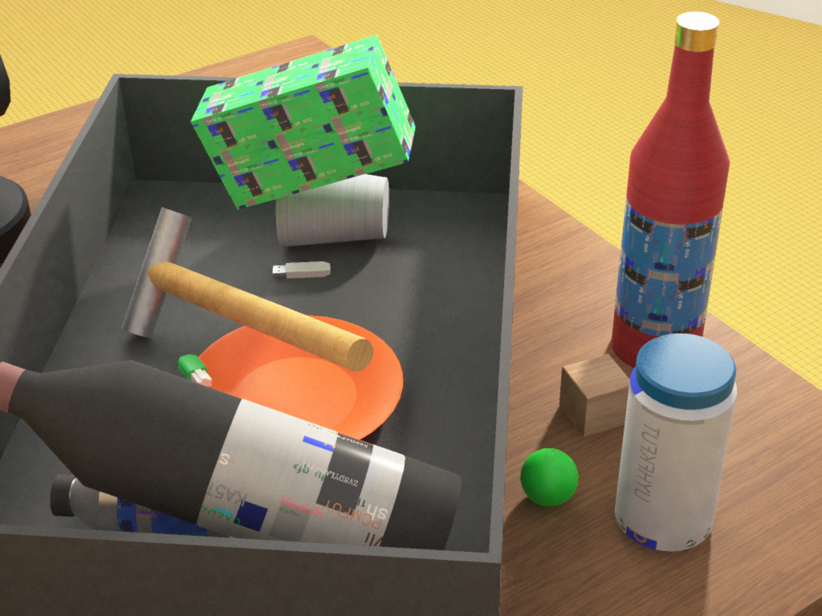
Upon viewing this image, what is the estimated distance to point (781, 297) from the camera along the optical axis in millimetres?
2445

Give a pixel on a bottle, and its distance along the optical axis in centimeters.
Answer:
(229, 459), 82.8 centimeters

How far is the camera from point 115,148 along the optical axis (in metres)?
1.273

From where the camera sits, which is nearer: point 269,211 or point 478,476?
point 478,476

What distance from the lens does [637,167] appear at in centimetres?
100.1

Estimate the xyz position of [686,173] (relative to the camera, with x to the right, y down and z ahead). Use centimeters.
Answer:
(20.7, -10.1, 98.1)

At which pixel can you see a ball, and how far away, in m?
[549,477], 0.949 m

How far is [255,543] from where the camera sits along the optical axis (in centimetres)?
79.1

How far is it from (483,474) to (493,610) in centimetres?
20.6

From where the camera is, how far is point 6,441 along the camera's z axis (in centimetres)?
103.1

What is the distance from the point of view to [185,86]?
1.274 meters

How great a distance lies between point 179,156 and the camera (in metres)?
1.324

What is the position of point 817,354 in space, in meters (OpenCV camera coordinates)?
(0.719, 0.082, 2.313)

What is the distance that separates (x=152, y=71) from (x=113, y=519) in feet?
8.015

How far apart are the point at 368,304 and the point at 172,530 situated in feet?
1.085

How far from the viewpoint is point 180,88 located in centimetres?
127.7

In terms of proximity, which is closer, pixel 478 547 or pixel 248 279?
pixel 478 547

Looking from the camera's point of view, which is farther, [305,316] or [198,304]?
[198,304]

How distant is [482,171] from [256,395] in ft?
1.211
